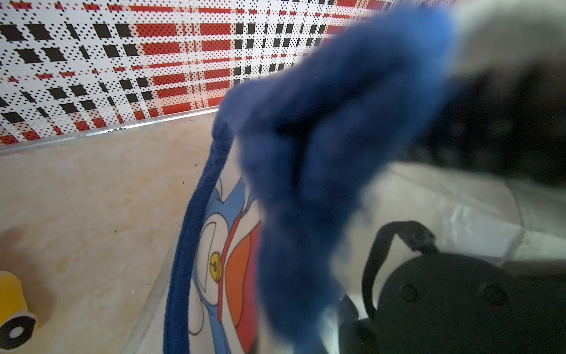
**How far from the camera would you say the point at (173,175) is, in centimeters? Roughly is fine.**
42 cm

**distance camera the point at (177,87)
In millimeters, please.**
502 mm

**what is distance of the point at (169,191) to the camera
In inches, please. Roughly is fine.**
16 in

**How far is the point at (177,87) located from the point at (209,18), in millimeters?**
171 mm

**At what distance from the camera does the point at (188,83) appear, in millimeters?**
510 mm

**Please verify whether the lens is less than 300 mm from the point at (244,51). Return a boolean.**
False

